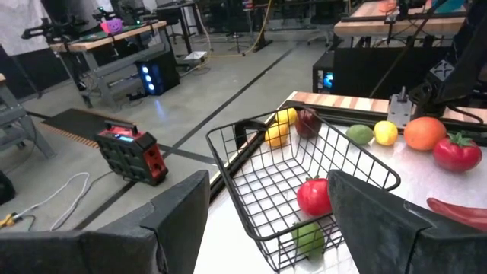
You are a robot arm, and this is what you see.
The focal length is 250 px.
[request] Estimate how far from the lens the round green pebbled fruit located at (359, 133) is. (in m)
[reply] 0.579 meters
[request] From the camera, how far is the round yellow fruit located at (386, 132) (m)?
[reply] 0.560 meters
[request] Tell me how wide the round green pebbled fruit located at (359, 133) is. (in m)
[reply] 0.053 meters
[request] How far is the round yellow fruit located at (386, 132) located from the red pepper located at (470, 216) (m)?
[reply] 0.229 meters
